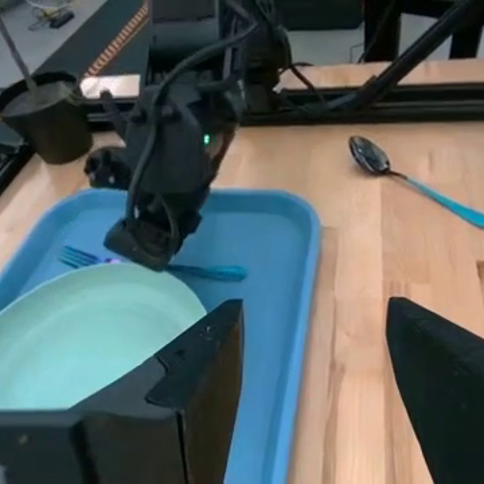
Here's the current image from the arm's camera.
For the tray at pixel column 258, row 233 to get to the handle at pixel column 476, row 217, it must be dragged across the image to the right.
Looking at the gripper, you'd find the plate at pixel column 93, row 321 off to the left in this shot.
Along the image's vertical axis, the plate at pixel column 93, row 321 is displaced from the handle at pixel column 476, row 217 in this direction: down.
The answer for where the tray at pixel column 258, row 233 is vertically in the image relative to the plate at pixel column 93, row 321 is up.
